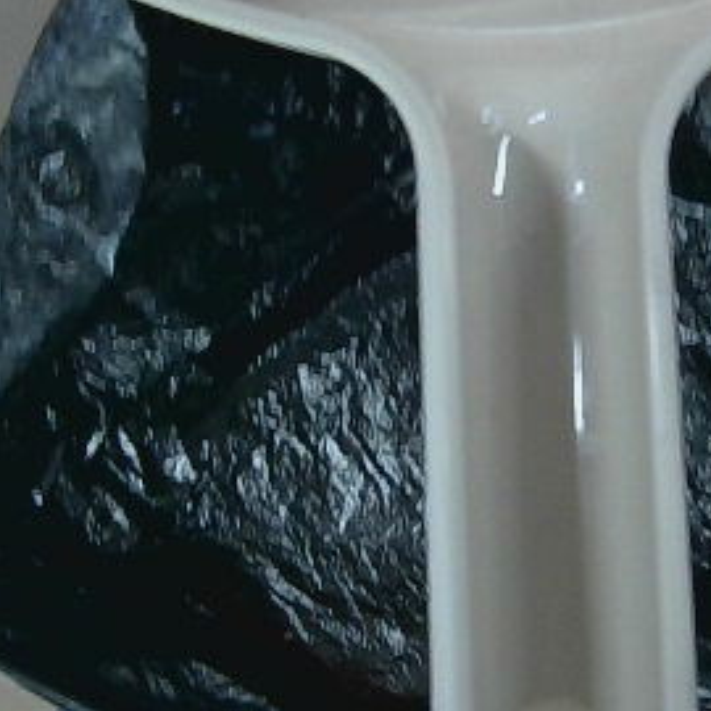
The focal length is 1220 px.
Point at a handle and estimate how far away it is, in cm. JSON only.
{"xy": [562, 585], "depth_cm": 14.7}
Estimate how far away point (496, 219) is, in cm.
15.2
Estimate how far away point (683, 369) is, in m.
0.382
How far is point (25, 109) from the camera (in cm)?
35.5
